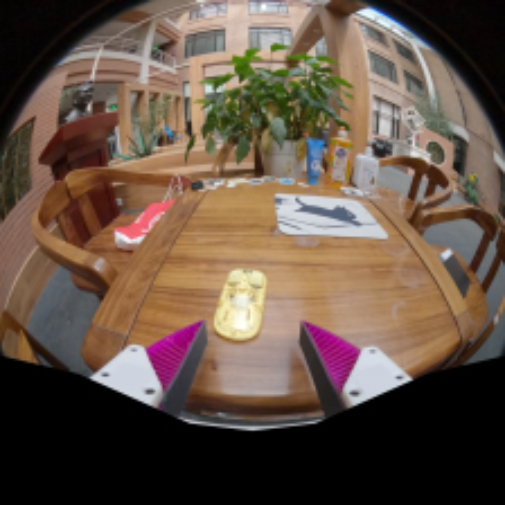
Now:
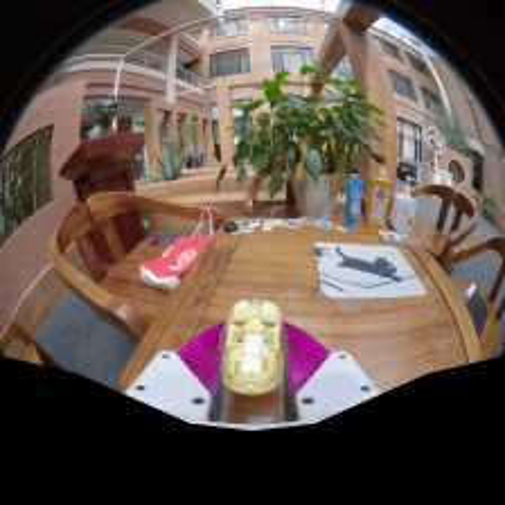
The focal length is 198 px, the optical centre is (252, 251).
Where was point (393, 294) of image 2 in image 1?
[352, 234]
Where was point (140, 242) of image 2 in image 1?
[114, 218]
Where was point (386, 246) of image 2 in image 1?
[347, 199]
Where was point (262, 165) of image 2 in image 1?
[229, 133]
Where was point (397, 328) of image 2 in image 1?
[357, 261]
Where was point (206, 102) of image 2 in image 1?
[179, 81]
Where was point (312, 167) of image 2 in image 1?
[276, 133]
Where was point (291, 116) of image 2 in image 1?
[259, 88]
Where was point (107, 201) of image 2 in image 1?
[83, 177]
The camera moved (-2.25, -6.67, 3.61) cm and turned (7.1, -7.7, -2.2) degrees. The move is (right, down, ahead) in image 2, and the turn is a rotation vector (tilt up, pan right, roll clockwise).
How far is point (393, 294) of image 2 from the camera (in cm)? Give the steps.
Match in image 1: (352, 234)
Lens distortion: too large to triangulate
Depth by eye ≈ 31.2 cm
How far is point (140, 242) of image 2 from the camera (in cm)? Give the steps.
Match in image 1: (114, 218)
Lens distortion: too large to triangulate
Depth by eye ≈ 160.7 cm
